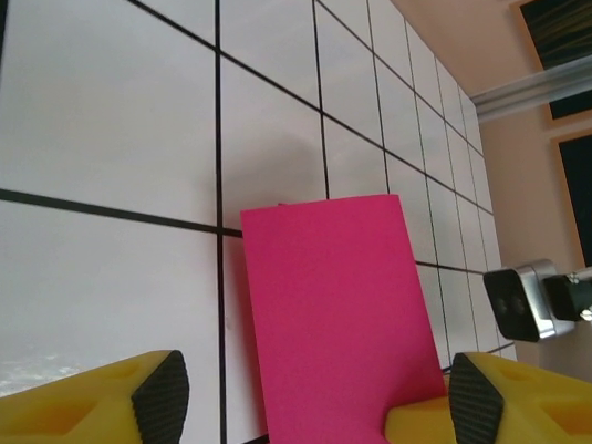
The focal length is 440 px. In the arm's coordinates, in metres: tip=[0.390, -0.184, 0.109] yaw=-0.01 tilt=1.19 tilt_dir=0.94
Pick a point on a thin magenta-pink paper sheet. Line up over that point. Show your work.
Thin magenta-pink paper sheet: at (331, 320)
Spot straight below the gripper: (75, 377)
Error right in the image ≈ 0.106 m
Error up in the image ≈ 0.030 m
Image right, in the arm's axes = (cos(yaw), sin(yaw)) = (cos(-0.01), sin(-0.01)) = (1.000, -0.010)
Image up, in the arm's axes = (-sin(yaw), cos(yaw)) = (0.010, 1.000)
Move = error right × image right + error up × image up = 0.106 × (1.000, -0.010) + 0.030 × (0.010, 1.000) = (0.106, 0.029) m
New position = tip + move = (0.390, -0.184) + (0.106, 0.029) = (0.496, -0.155) m
Distance to move = √(0.106² + 0.029²) = 0.110 m
Already lined up (within 0.02 m)? 0.110 ≥ 0.02, so no
